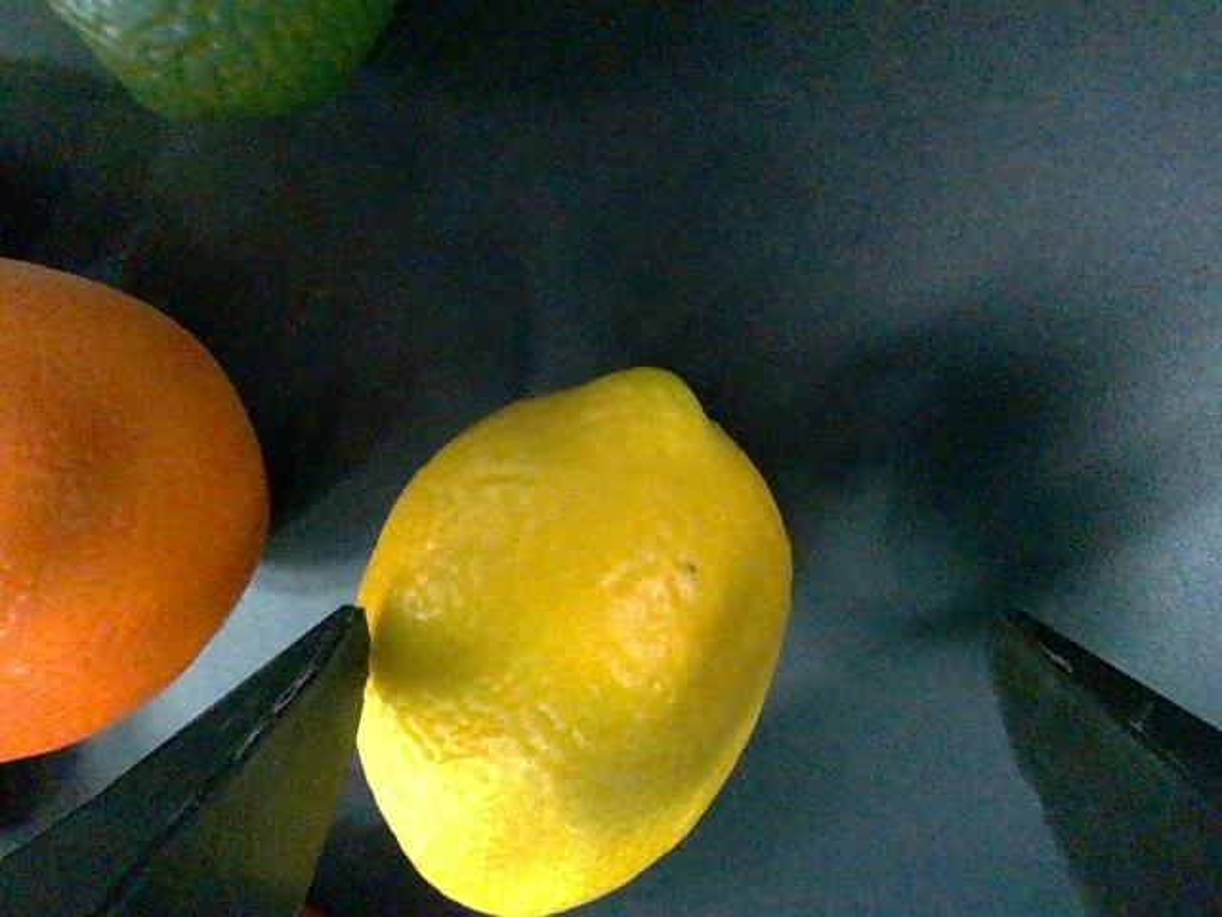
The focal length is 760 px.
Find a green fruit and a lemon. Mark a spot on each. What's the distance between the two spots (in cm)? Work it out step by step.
Green fruit: at (212, 46), depth ~ 10.9 cm
Lemon: at (571, 640), depth ~ 9.3 cm
Offset across the image ~ 9.8 cm
Depth offset = 10.9 - 9.3 = 1.6 cm
Straight-line distance = sqrt(offset across the image**2 + depth offset**2) = sqrt(9.8**2 + 1.6**2) = 9.9 cm
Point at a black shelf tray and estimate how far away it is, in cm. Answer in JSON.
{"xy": [915, 289], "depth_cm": 12.9}
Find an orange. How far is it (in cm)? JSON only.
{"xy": [98, 518], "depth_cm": 12.0}
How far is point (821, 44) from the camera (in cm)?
12.6
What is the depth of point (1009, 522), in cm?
13.2
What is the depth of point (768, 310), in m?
0.139
